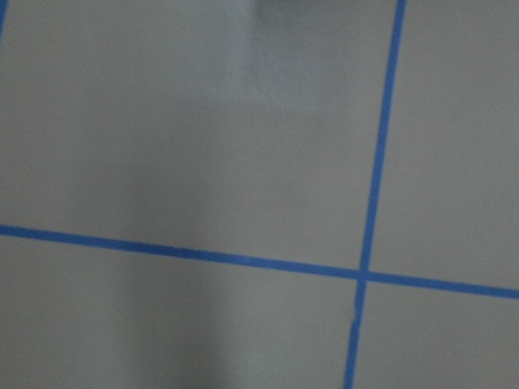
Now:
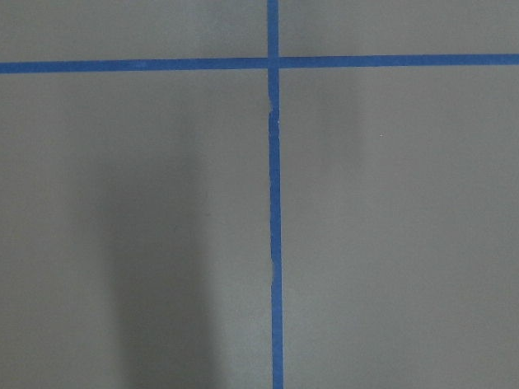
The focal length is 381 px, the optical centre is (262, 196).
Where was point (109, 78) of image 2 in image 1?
[213, 268]
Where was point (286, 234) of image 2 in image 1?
out of view
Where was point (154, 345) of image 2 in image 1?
out of view
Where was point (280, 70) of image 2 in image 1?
[368, 283]
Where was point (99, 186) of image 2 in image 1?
[186, 366]
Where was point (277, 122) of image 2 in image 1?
[358, 329]
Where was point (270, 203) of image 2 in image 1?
out of view
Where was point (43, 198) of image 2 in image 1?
[131, 370]
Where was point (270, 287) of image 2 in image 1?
out of view
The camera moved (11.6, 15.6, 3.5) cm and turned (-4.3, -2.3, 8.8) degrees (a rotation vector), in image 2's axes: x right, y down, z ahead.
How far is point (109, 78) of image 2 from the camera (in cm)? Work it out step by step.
Match in image 1: (213, 268)
Lens distortion: small
Without the rotation = (213, 268) rotated by (4.3, 2.3, -8.8) degrees = (238, 244)
Disparity in y = 244 - 78 = 166 px
Pixels from centre = 244 - 196 = 48 px
Depth = (focal length * move down - pixels from centre * move ahead) / disparity = (381 * 15.6 - 48 * 3.5) / 166 = (5943.6 - 168) / 166 = 5775.6 / 166 = 34.8 cm
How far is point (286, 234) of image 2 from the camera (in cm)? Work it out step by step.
Match in image 1: out of view, so can't triangulate
Depth by eye ≈ 35.7 cm
